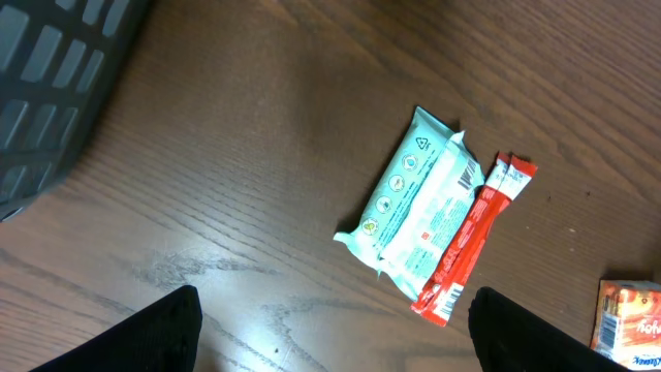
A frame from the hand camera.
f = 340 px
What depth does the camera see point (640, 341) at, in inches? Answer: approximately 11 in
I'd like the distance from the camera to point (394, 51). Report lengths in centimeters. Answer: approximately 26 cm
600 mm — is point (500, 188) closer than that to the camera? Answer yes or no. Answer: yes
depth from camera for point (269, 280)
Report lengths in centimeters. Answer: approximately 27 cm
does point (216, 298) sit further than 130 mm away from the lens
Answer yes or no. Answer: yes
